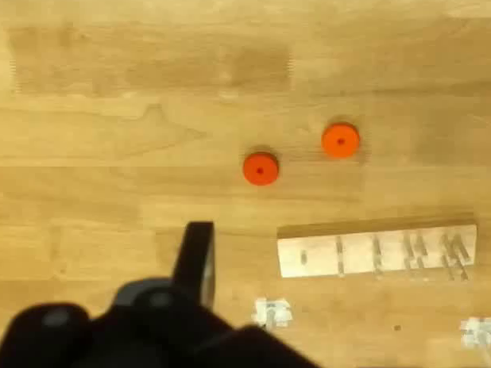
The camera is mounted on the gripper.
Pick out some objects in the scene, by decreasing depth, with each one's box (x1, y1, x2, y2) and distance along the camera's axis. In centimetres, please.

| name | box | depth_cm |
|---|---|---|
| wooden peg board | [277, 224, 477, 280] | 64.1 |
| orange disc | [243, 152, 279, 186] | 60.4 |
| orange disc | [322, 123, 360, 159] | 58.9 |

